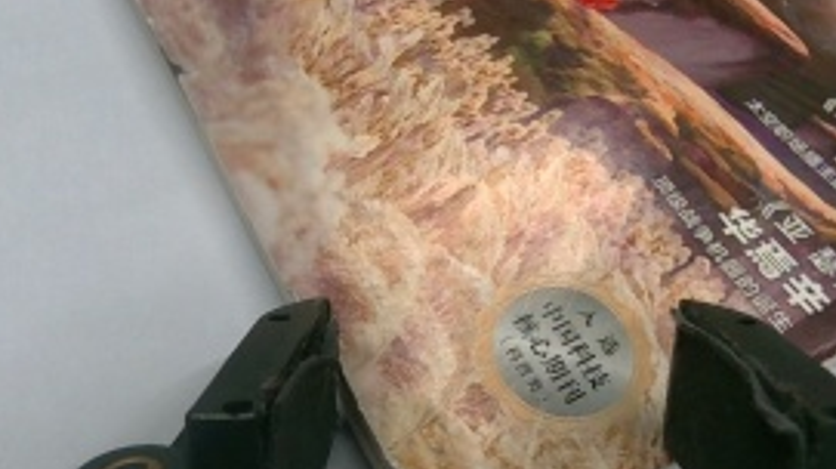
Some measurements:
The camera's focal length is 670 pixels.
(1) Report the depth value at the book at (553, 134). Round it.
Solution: Maybe 13 centimeters.
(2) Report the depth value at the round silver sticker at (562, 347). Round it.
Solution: Maybe 10 centimeters.
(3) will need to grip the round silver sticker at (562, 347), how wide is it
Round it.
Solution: Just about 2 centimeters.
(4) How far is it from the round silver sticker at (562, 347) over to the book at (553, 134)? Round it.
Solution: They're about 5 centimeters apart.
